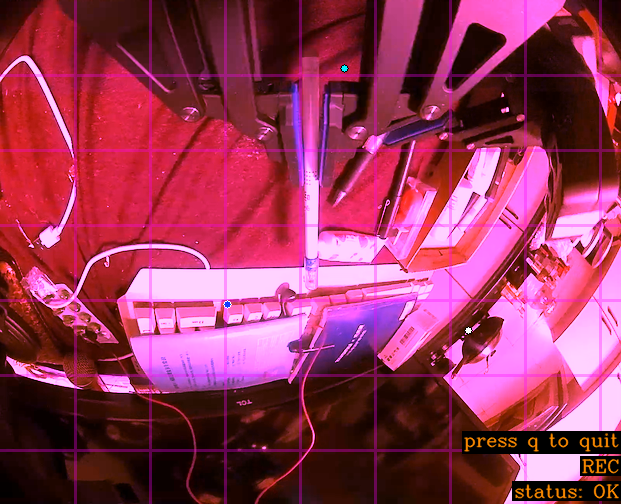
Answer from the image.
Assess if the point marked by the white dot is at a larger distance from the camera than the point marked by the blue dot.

yes

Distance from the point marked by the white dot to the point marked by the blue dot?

about 1429 millimetres

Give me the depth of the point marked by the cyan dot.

about 123 millimetres

